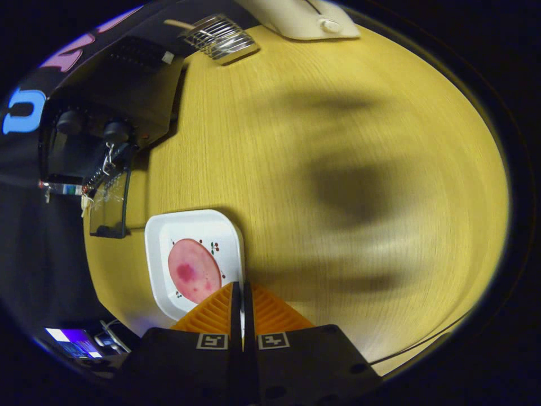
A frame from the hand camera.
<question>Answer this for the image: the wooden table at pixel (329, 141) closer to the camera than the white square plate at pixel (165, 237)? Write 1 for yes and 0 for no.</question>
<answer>1</answer>
